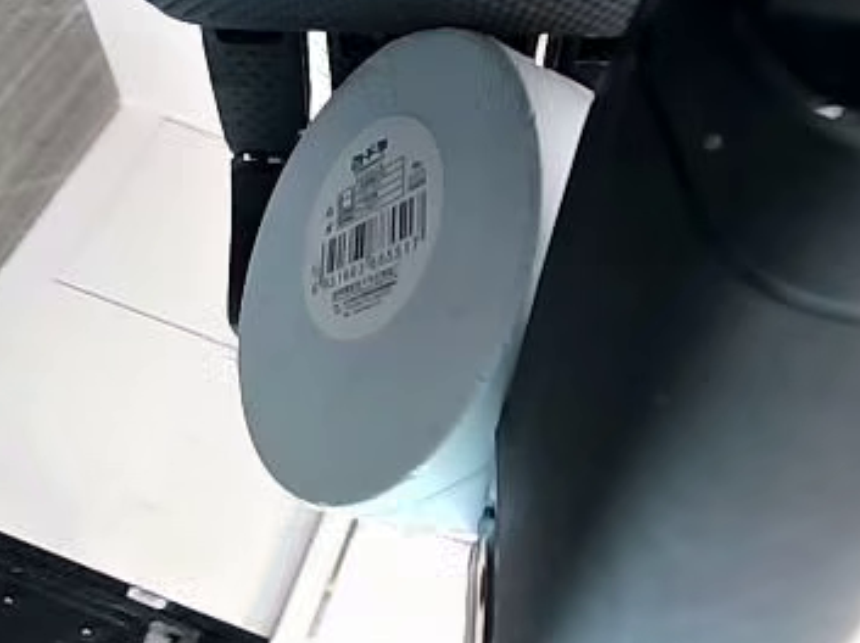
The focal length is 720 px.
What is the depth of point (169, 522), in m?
1.191
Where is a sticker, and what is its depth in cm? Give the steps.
Location: (373, 227)
Opposite edges: (345, 338), (400, 118)
Apparent size = √((400 - 345)² + (338 - 118)²) = 227 px
Physical size ≈ 3.0 cm
Depth = focal length · physical size / apparent size = 720 · 3.0 / 227 = 9.5 cm
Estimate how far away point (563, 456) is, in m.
0.056
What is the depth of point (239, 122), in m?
0.139
